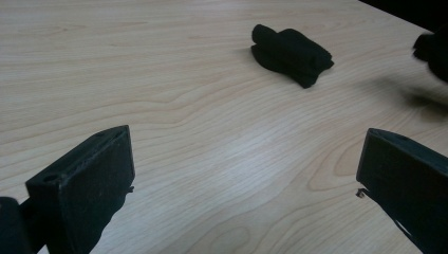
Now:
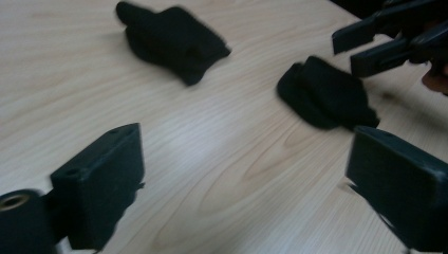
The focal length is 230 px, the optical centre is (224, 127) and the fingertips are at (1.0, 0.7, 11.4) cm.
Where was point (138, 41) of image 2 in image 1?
[265, 53]
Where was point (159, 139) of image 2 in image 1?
[292, 122]
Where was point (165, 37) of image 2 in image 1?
[292, 48]
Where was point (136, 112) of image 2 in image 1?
[272, 103]
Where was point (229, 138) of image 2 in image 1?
[347, 126]
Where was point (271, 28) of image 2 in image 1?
[361, 47]
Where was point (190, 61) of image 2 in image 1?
[309, 68]
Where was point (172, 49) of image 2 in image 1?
[298, 57]
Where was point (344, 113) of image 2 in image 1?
out of view
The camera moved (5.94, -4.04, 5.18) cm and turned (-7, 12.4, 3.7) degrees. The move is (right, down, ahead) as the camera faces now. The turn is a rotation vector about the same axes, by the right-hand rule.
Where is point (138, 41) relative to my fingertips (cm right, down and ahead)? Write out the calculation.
Match in image 1: (265, 53)
Lens distortion: small
With the camera's turn undone = (265, 53) rotated by (7, -12.4, -3.7) degrees = (210, 21)
Parallax in x = 210 - 138 = 72 px
Pixels from centre = 210 - 224 = -14 px
Depth = (focal length * move right - pixels from centre * move ahead) / parallax = (230 * 5.94 - (-14) * 5.18) / 72 = (1366.2 - (-72.52)) / 72 = 1438.72 / 72 = 20.0 cm
Right of the camera = (x - centre x) * depth / focal length = (138 - 224) * 20.0 / 230 = -7.5 cm
Down from the camera = (y - centre y) * depth / focal length = (41 - 127) * 20.0 / 230 = -7.5 cm
Offset = (right, down, depth) - fingertips = (-7.5, -7.5, 20.0) - (1.0, 0.7, 11.4) = (-8.5, -8.2, 8.6) cm
Between the fingers? no
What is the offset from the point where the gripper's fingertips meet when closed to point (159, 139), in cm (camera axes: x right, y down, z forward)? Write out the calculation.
Match in image 1: (292, 122)
Lens distortion: small
With the camera's turn undone = (292, 122) rotated by (7, -12.4, -3.7) degrees = (239, 92)
Parallax in x = 239 - 159 = 80 px
Pixels from centre = 239 - 224 = 15 px
Depth = (focal length * move right - pixels from centre * move ahead) / parallax = (230 * 5.94 - 15 * 5.18) / 80 = (1366.2 - 77.7) / 80 = 1288.5 / 80 = 16.1 cm
Right of the camera = (x - centre x) * depth / focal length = (159 - 224) * 16.1 / 230 = -4.5 cm
Down from the camera = (y - centre y) * depth / focal length = (139 - 127) * 16.1 / 230 = 0.8 cm
Offset = (right, down, depth) - fingertips = (-4.5, 0.8, 16.1) - (1.0, 0.7, 11.4) = (-5.5, 0.1, 4.7) cm
Between the fingers? no
